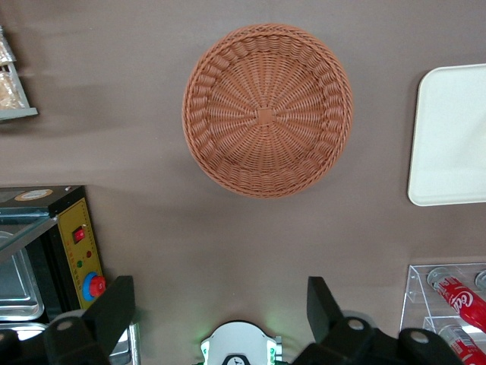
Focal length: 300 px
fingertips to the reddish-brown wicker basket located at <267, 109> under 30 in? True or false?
true
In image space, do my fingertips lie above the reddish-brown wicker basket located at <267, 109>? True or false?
false
